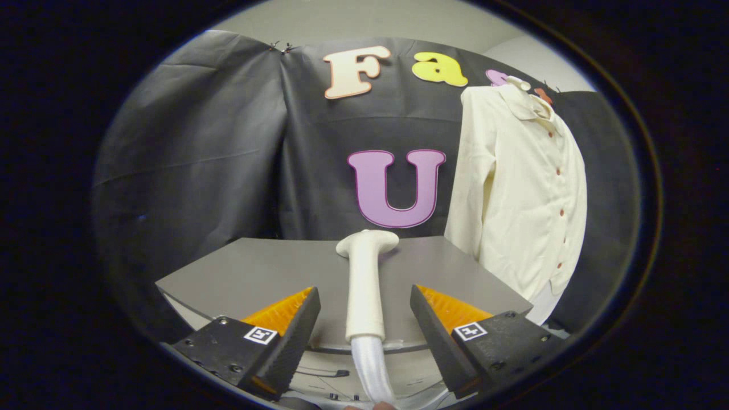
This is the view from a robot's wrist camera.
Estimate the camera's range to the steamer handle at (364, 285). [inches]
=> I'd say 6.5 inches.
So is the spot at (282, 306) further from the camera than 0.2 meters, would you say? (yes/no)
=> no
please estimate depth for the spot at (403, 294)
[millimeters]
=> Roughly 198 millimeters from the viewpoint.
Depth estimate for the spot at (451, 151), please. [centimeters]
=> The spot at (451, 151) sits about 55.4 centimeters away.
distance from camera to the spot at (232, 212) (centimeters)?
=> The depth is 38.9 centimeters.
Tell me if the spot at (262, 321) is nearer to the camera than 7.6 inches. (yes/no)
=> yes
